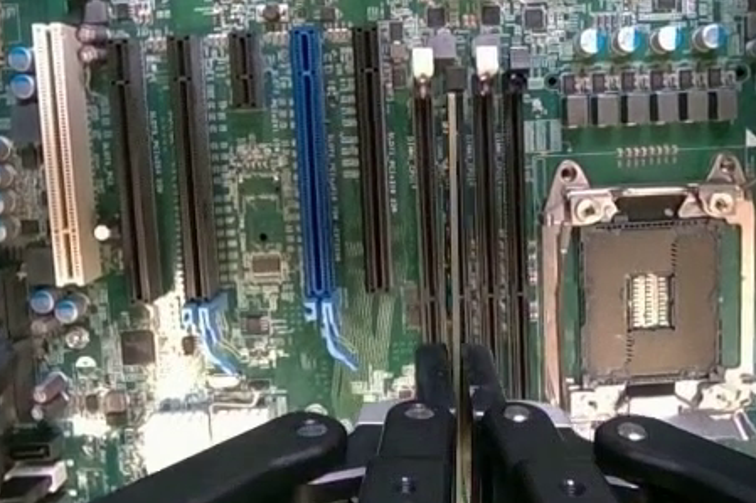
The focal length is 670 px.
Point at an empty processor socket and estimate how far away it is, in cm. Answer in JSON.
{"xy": [654, 295], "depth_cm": 23.6}
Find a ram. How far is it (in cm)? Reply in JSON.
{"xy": [457, 261], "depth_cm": 23.1}
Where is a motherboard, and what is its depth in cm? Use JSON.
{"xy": [270, 227], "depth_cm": 23.3}
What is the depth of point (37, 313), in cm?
23.0
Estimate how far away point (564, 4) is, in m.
0.228
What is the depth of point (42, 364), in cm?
23.5
